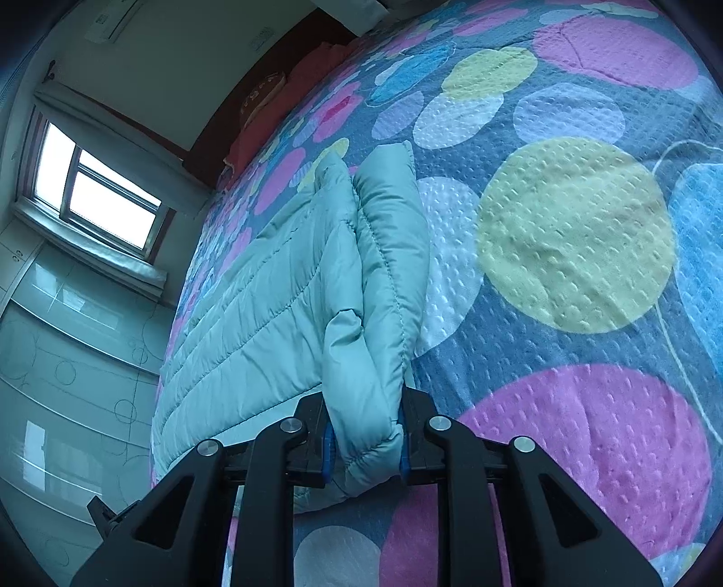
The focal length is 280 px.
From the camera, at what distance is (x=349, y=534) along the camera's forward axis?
106 millimetres

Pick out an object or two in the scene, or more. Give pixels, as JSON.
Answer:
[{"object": "tiled floor", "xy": [68, 361]}, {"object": "window", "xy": [100, 199]}]

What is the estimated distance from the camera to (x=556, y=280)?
0.09m

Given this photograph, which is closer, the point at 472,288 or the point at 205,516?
the point at 205,516

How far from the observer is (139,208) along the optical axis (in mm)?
1616

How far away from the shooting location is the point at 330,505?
113 mm

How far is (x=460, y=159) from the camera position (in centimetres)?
15.5

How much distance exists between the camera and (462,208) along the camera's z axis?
0.460ft

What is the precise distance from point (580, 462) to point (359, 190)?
0.603 feet

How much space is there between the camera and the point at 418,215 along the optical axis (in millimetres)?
144

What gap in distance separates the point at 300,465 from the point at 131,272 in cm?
256.0

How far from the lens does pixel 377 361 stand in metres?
0.10

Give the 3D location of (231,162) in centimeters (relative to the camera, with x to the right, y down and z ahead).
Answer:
(-78.3, -82.2, 132.7)

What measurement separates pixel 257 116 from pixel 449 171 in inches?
53.35

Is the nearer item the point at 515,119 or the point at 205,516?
the point at 205,516

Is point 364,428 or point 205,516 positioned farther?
point 364,428

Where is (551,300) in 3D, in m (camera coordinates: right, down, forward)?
(0.074, -0.002, 0.093)

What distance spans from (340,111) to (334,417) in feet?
1.59
